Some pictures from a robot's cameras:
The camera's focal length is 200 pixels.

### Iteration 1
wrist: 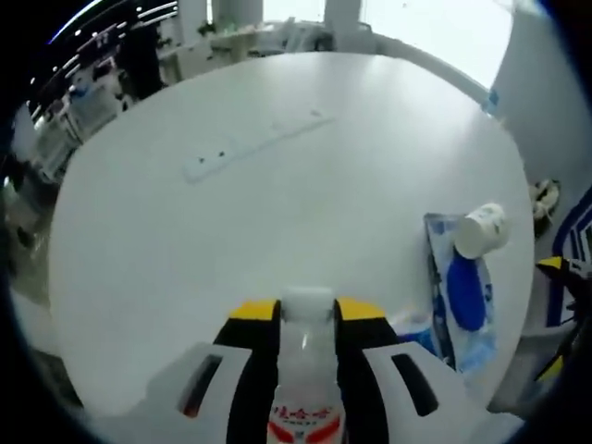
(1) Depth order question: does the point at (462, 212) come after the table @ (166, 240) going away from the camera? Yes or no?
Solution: Yes
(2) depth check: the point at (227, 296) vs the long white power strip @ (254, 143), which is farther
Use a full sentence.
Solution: In this photo, of the point at (227, 296) and the long white power strip @ (254, 143), the more distant one is the long white power strip @ (254, 143).
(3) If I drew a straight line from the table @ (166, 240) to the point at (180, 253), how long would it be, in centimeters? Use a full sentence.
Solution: The direct distance between the table @ (166, 240) and the point at (180, 253) works out to 2.9 centimeters.
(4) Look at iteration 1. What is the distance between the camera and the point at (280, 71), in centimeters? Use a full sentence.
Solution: The camera sees the point at (280, 71) at a depth of 51.3 centimeters.

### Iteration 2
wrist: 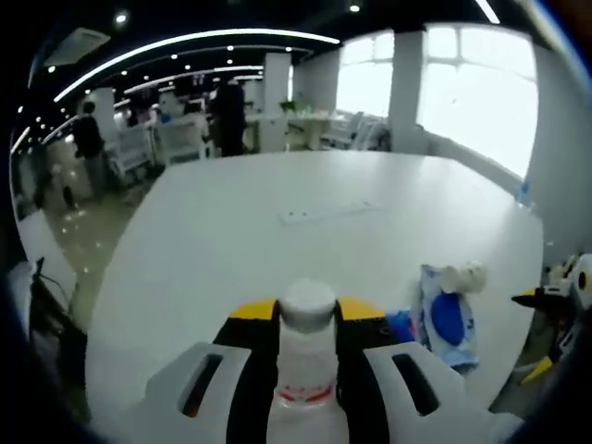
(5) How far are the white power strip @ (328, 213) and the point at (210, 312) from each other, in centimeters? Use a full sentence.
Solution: The straight-line distance between the white power strip @ (328, 213) and the point at (210, 312) is 36.1 centimeters.
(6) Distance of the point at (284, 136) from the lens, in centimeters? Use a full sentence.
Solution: In this image, the depth of the point at (284, 136) is roughly 299.0 centimeters.
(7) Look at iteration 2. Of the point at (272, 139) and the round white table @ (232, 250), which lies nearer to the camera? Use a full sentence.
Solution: Depth-wise, of the point at (272, 139) and the round white table @ (232, 250), the nearer is the round white table @ (232, 250).
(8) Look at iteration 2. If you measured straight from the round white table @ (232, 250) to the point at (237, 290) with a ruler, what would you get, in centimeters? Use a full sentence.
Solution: The actual distance between the round white table @ (232, 250) and the point at (237, 290) is close to 9.8 centimeters.
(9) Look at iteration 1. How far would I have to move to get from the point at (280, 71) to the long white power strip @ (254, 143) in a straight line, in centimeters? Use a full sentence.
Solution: The point at (280, 71) and the long white power strip @ (254, 143) are 42.5 centimeters apart.
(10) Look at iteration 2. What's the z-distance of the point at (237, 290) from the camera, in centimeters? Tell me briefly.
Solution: The depth of the point at (237, 290) is 28.9 centimeters.
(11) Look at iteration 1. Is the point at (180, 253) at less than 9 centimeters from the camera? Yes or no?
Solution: No
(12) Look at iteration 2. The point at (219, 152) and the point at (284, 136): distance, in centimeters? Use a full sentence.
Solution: The distance of the point at (219, 152) from the point at (284, 136) is about 112.8 centimeters.
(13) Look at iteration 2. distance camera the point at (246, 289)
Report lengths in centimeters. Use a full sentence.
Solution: The point at (246, 289) lies at roughly 29.4 centimeters from the camera.
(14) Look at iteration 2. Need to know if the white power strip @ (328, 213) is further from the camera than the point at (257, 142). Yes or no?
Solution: No
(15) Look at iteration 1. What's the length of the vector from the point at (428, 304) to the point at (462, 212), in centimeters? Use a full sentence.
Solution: The estimated distance from the point at (462, 212) to the point at (428, 304) is 18.0 centimeters.
